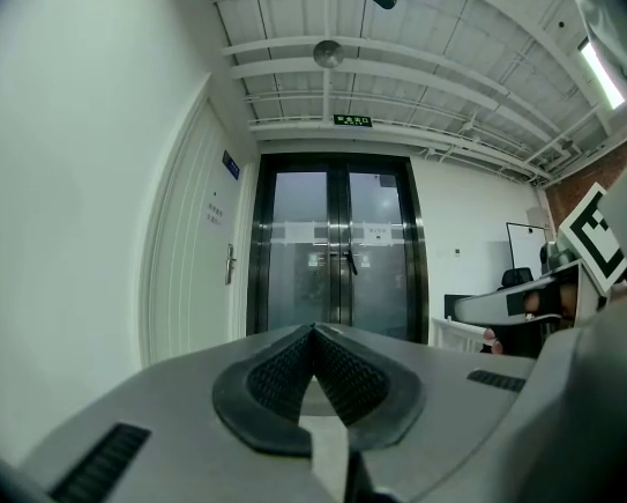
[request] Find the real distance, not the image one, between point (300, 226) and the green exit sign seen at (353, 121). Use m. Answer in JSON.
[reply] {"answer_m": 1.153}
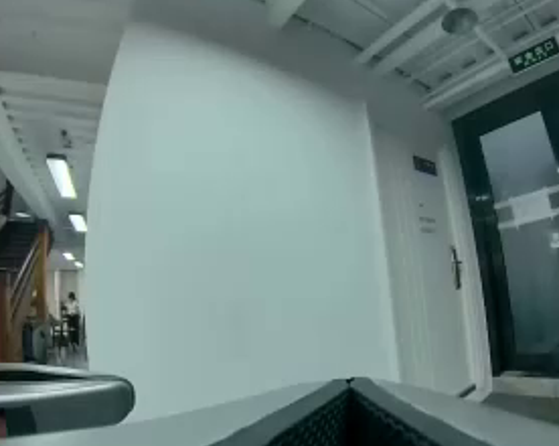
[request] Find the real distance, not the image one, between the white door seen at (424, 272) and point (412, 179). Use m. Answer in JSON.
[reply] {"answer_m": 0.667}
